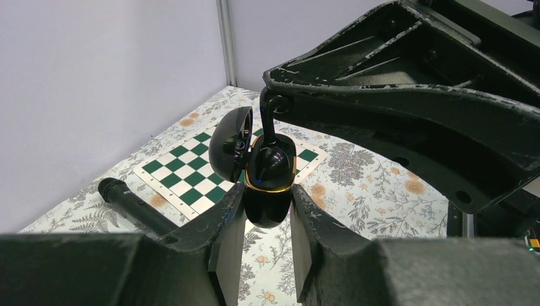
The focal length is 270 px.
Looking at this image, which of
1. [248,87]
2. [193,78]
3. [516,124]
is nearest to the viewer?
[516,124]

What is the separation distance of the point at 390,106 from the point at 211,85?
2.757ft

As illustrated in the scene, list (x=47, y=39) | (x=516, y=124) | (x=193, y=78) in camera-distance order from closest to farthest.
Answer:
1. (x=516, y=124)
2. (x=47, y=39)
3. (x=193, y=78)

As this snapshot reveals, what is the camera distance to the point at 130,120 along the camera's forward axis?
0.663 meters

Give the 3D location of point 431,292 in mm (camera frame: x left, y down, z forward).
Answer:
(-18, 15, 30)

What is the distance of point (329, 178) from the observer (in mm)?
597

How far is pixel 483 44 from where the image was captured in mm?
125

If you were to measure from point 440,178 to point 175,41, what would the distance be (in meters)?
0.741

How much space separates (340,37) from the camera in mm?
144

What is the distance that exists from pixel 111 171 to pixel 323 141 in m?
0.516

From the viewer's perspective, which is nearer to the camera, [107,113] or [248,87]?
[107,113]

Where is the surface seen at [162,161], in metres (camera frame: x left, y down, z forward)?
(0.263, 0.014, 0.658)

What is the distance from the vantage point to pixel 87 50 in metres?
0.533

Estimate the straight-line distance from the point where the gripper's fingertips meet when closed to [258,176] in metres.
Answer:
0.034

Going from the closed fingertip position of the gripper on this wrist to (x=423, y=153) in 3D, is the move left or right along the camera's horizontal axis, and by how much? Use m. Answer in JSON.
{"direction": "right", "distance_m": 0.078}

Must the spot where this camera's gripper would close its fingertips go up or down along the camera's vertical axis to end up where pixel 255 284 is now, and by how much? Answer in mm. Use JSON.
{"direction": "down", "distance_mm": 181}

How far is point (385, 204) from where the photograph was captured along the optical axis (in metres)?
0.537

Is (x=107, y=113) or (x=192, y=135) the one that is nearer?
(x=107, y=113)

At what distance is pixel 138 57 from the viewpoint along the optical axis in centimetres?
63.6

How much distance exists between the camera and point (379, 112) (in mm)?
128

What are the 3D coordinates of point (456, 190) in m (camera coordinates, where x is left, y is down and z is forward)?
(-0.092, 0.017, 0.135)

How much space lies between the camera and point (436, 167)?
13.4cm

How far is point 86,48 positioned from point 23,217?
346 millimetres

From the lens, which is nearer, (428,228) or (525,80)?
(525,80)

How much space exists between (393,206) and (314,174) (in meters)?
0.171

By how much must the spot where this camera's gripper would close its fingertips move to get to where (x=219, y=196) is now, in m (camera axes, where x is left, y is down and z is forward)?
(0.105, 0.065, 0.417)

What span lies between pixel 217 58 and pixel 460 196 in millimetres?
865
